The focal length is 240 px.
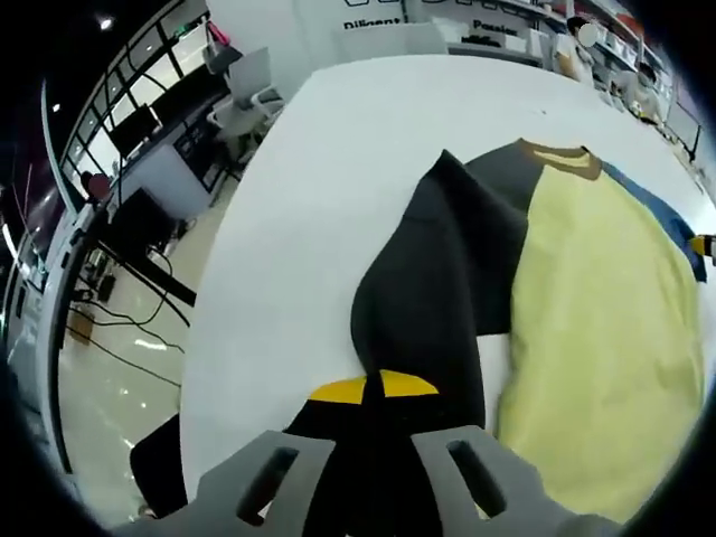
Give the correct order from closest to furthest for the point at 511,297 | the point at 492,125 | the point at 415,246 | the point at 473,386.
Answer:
the point at 473,386 < the point at 511,297 < the point at 415,246 < the point at 492,125

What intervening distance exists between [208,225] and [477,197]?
6.105ft

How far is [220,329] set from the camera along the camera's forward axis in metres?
0.160

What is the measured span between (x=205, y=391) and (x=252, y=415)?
50mm

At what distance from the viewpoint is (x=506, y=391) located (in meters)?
0.101

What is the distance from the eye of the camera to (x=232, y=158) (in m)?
1.693

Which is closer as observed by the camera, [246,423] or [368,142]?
[246,423]

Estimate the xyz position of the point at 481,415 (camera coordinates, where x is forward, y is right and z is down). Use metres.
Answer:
(0.094, 0.061, 0.076)

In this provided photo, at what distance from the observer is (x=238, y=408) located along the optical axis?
0.125m

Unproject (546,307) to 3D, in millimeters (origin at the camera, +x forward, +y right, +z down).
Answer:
(114, 115, 24)

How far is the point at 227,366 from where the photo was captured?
143 millimetres

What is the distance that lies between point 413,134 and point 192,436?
0.371m

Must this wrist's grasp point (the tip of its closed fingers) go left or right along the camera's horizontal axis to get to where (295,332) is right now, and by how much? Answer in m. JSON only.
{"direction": "left", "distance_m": 0.042}

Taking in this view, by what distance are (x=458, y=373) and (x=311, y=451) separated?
0.081 metres

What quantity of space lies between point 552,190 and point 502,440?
0.203 meters

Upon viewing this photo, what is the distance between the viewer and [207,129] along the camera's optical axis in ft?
4.407

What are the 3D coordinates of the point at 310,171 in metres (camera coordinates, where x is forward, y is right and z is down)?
(0.237, -0.057, -0.104)

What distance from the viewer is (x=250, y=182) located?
25.6 centimetres

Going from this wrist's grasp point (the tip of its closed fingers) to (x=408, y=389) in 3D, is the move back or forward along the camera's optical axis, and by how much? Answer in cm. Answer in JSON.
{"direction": "back", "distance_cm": 3.5}

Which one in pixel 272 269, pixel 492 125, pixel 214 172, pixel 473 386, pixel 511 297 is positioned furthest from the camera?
pixel 214 172

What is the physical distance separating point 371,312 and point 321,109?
1.240 ft

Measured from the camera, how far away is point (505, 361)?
4.42 inches

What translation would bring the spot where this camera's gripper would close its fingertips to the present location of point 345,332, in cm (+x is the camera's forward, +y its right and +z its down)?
(1.8, -0.9, -1.1)

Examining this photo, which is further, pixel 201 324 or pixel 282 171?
pixel 282 171

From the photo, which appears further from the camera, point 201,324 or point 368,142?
point 368,142

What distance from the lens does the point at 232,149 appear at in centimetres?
164.8

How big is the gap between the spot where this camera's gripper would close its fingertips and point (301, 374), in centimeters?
4.0
